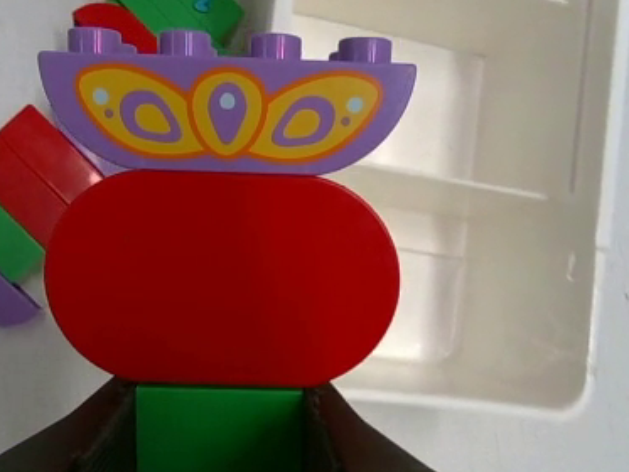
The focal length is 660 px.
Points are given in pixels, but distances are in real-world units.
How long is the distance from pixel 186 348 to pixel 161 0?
21.4 centimetres

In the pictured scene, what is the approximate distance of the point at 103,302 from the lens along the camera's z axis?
4.48 inches

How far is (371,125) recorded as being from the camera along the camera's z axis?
0.11m

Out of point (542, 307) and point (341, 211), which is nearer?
point (341, 211)

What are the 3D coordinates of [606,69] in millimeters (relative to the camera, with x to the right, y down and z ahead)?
(116, -66, 283)

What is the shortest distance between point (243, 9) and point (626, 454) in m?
0.32

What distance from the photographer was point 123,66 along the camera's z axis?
10.9cm

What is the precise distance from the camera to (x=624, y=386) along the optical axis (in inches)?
14.89

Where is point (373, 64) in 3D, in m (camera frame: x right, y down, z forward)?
(0.009, -0.028, 0.112)

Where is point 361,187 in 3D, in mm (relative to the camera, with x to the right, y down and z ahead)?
(21, -22, 314)

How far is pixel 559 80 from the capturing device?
0.31 metres

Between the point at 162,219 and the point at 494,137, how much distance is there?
0.863ft

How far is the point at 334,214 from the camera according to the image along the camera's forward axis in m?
0.12

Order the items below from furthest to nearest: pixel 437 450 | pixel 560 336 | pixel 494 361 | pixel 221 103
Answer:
1. pixel 437 450
2. pixel 494 361
3. pixel 560 336
4. pixel 221 103

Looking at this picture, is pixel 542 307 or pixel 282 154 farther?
pixel 542 307

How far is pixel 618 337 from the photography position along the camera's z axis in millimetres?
380

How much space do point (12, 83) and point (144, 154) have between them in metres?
0.22

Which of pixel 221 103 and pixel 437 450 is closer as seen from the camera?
pixel 221 103

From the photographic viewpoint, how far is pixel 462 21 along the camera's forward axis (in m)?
0.33

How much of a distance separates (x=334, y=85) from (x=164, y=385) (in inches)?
2.41

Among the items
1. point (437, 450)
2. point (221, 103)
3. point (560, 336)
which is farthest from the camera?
point (437, 450)

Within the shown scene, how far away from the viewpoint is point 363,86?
0.11 metres

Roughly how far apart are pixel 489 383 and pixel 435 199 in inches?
3.48
